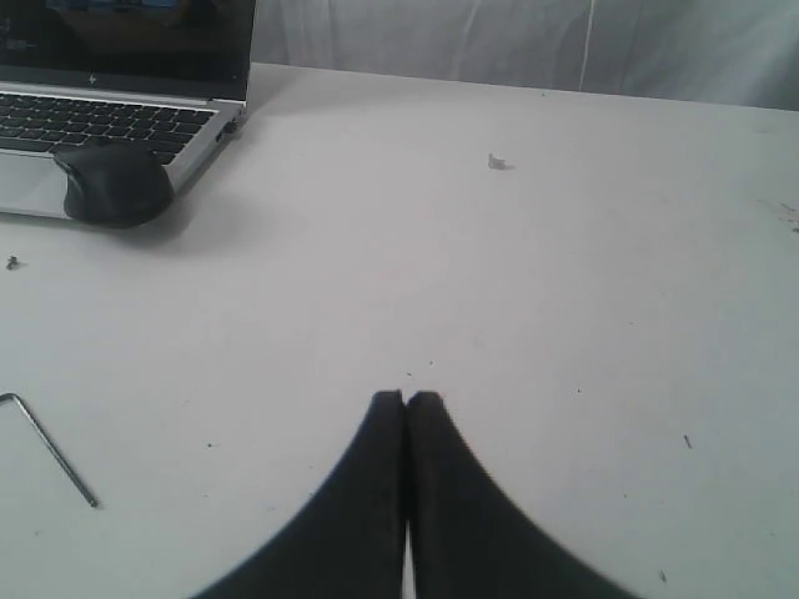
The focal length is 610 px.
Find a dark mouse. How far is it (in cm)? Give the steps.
Location: (120, 187)
Edges: (109, 145), (122, 228)
Span in pixels = sqrt((122 - 109)**2 + (228 - 145)**2) = 84 px
Physical span ~ 5.4 cm
Depth = focal length * physical span / span in pixels = 610 * 5.4 / 84 = 39.2 cm
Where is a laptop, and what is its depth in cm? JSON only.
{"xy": [151, 74], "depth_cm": 55.6}
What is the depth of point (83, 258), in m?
0.393
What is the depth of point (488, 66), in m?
0.717
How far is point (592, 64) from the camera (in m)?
0.695
